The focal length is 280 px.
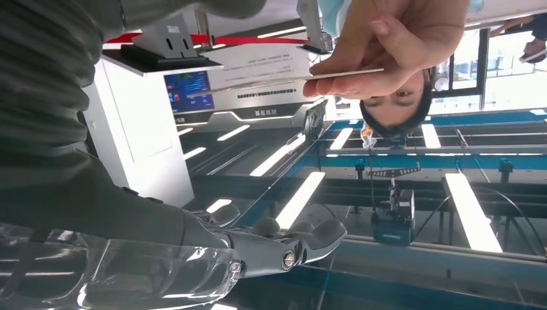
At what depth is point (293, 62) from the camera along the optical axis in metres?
6.372

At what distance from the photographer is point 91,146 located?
3.059 m

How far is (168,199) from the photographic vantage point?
134.89 inches
